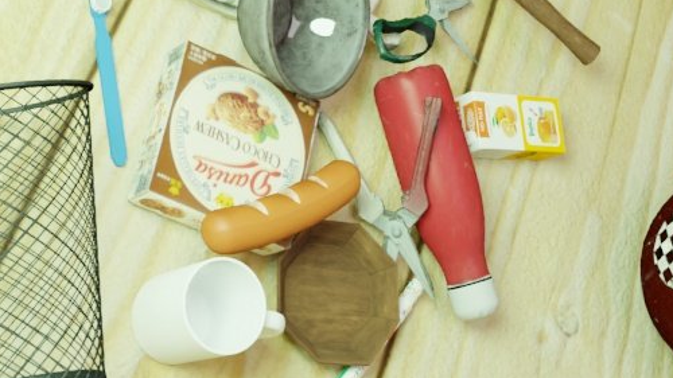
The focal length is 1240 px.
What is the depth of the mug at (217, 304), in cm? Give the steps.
Edge pixels: (134, 335), (265, 293)
Actual size ≈ 11.1 cm
Size in pixels = sqrt((265 - 134)^2 + (335 - 293)^2) = 138 px
Distance from the camera = focal length * actual size / size in pixels = 1240 * 11.1 / 138 = 99.7 cm
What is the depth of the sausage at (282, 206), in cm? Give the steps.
Edge pixels: (205, 244), (361, 179)
Actual size ≈ 14.2 cm
Size in pixels = sqrt((361 - 205)^2 + (244 - 179)^2) = 169 px
Distance from the camera = focal length * actual size / size in pixels = 1240 * 14.2 / 169 = 104.2 cm
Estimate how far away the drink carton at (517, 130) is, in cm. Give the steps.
Edge pixels: (462, 124), (562, 128)
Actual size ≈ 10.2 cm
Size in pixels = sqrt((562 - 462)^2 + (128 - 124)^2) = 100 px
Distance from the camera = focal length * actual size / size in pixels = 1240 * 10.2 / 100 = 126.5 cm
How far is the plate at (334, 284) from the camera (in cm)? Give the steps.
Edge pixels: (342, 221), (342, 366)
Actual size ≈ 12.8 cm
Size in pixels = 366 - 221 = 145 px
Distance from the camera = focal length * actual size / size in pixels = 1240 * 12.8 / 145 = 109.5 cm
